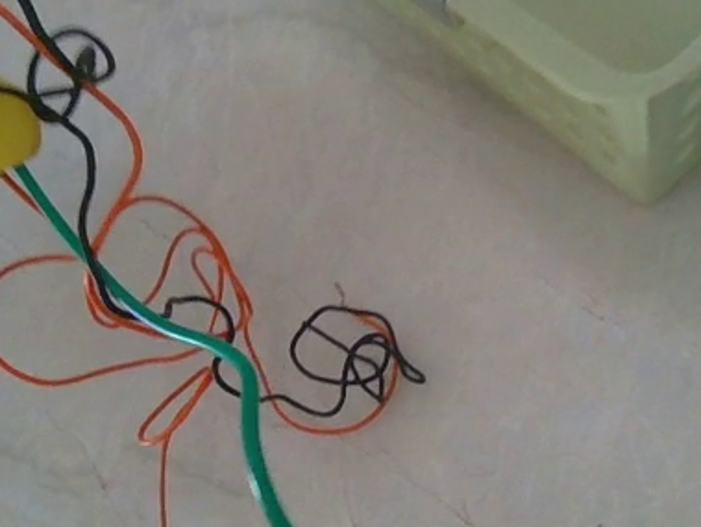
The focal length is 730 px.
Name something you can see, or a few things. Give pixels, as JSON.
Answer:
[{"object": "thin black wires", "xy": [350, 359]}, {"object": "thin green wire", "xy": [278, 522]}]

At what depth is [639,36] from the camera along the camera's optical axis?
0.865 feet

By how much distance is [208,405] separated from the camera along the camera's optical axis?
28.1cm

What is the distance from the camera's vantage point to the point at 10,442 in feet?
1.022

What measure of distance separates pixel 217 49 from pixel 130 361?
0.150 meters

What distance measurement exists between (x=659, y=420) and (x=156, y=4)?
0.996 feet

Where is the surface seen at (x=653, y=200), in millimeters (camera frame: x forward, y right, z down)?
(239, 101, -21)

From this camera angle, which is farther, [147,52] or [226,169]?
[147,52]

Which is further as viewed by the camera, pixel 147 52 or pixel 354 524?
pixel 147 52

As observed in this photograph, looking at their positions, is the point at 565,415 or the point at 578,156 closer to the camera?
the point at 565,415

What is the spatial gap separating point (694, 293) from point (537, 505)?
8.4 cm

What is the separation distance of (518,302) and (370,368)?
5.8 centimetres

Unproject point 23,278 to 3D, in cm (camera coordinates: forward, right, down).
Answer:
(34.3, -15.2, 0.7)

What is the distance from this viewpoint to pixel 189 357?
0.292 meters

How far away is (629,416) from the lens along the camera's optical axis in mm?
221

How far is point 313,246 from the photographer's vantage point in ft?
0.946

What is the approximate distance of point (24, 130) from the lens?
0.165m

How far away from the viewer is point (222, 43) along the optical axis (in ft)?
1.138
